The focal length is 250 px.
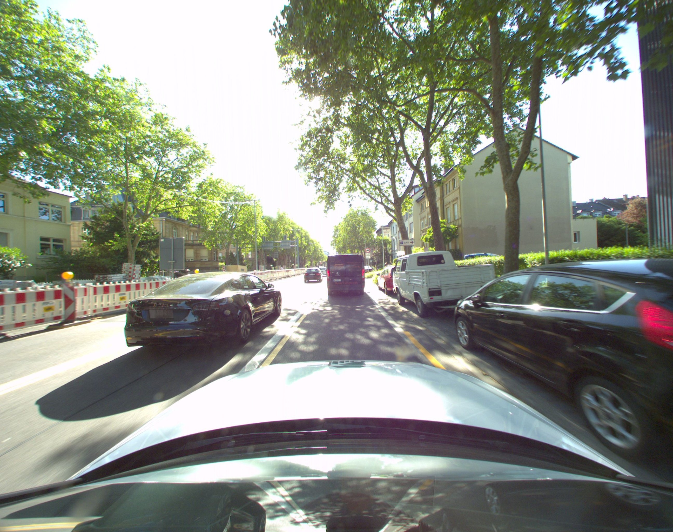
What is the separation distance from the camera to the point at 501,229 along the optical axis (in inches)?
1111

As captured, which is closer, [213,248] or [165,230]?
[165,230]

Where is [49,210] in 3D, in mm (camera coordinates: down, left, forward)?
(-5611, 30769, 26538)

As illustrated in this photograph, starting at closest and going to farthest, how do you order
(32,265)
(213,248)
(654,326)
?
(654,326) → (32,265) → (213,248)

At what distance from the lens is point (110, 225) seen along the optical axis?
28404 mm

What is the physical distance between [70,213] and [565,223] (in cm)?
5445

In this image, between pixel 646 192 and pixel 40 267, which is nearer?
pixel 646 192

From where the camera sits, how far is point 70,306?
7062 millimetres

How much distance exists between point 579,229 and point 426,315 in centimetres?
4285

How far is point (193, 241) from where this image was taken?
1914 inches

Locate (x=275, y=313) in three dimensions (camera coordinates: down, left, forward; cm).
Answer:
(145, 197, 751)

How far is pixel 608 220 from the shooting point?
39480 millimetres

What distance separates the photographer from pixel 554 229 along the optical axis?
28215 mm

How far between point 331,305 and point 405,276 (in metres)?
3.21

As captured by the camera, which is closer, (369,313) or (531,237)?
(369,313)

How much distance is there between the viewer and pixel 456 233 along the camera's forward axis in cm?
2991

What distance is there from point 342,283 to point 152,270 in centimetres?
3446

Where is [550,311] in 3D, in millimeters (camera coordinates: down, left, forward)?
(460, -2090, 2522)

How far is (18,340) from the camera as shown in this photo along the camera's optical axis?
5.54 m

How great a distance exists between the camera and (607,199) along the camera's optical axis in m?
61.2

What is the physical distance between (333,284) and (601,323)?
36.6 feet

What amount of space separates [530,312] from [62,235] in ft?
130

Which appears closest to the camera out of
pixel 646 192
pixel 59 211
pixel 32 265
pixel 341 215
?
pixel 646 192
